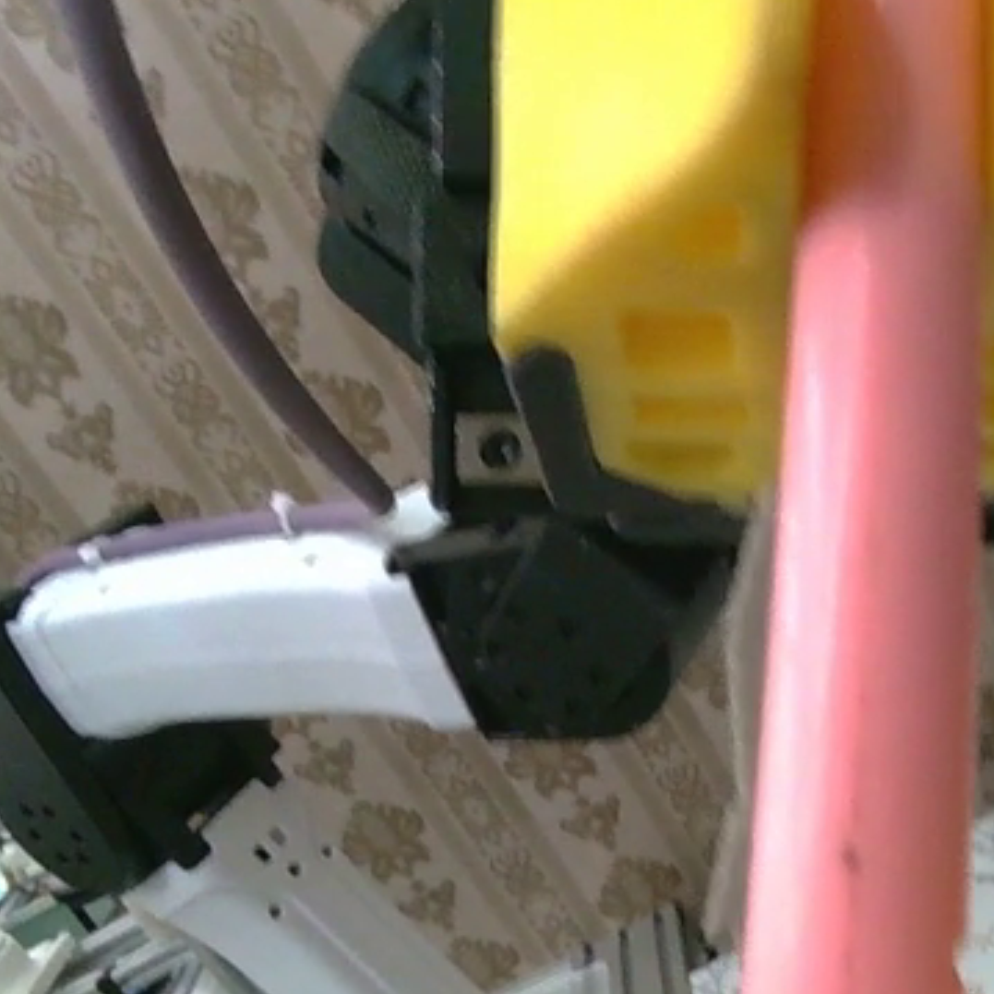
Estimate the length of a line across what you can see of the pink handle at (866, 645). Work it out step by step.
Physical size ≈ 1.2 cm
Edge pixels: (772, 639), (976, 654)
Size in the image = √((976 - 772)² + (654 - 639)²) = 205 px
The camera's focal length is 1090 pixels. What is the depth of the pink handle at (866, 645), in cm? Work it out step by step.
Distance = focal length · physical size / size in the image = 1090 · 1.2 / 205 = 6.4 cm
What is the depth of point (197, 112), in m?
0.617
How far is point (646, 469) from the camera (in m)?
0.107
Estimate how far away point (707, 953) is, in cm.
77.5
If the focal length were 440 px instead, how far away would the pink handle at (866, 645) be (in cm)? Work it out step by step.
Distance = focal length · physical size / size in the image = 440 · 1.2 / 205 = 2.6 cm
